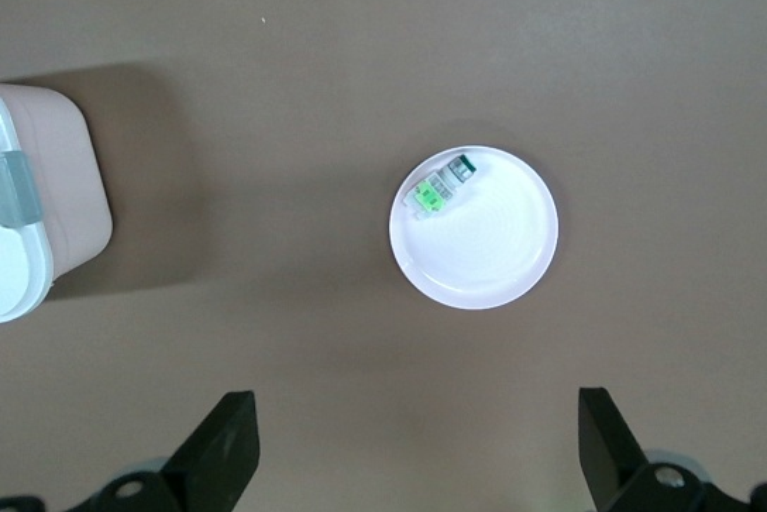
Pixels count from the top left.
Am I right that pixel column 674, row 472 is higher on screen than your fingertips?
no
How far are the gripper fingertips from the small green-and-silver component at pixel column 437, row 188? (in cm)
approx. 42.3 centimeters
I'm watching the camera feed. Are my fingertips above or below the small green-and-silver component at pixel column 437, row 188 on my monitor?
below
